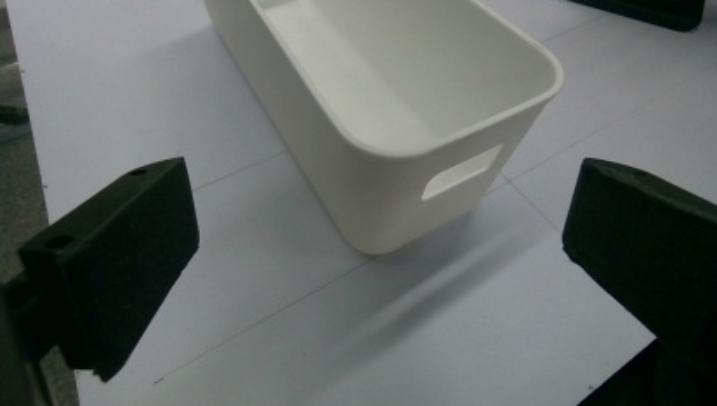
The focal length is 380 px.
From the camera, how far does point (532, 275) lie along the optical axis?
204 mm

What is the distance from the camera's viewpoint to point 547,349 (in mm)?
183

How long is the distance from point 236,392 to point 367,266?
0.284 ft

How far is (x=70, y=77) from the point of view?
0.917 feet

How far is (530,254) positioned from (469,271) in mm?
37

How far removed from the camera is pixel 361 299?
19.5cm

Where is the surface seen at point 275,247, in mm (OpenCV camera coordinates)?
(-46, 25, 209)

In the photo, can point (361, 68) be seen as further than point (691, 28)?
No

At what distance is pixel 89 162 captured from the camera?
238mm

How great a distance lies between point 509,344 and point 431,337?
0.038 metres

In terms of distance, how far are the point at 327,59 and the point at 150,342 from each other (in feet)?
0.734

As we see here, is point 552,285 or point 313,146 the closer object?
point 313,146

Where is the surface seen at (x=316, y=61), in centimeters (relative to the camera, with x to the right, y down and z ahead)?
(-3.2, -10.9, 29.1)

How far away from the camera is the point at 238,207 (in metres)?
0.223

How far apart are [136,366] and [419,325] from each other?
13.6cm

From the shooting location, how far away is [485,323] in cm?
18.9

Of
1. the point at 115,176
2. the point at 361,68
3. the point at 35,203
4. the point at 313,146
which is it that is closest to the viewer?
the point at 313,146

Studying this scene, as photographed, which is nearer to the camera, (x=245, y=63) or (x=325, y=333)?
(x=325, y=333)

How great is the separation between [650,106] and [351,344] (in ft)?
0.901

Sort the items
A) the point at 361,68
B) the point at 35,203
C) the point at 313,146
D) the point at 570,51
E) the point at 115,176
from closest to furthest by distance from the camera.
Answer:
the point at 313,146 → the point at 115,176 → the point at 361,68 → the point at 570,51 → the point at 35,203

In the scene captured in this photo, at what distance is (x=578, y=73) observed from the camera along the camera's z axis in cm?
29.4

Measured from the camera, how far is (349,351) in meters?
0.181

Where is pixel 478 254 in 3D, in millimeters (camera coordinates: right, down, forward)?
(66, 28, 209)
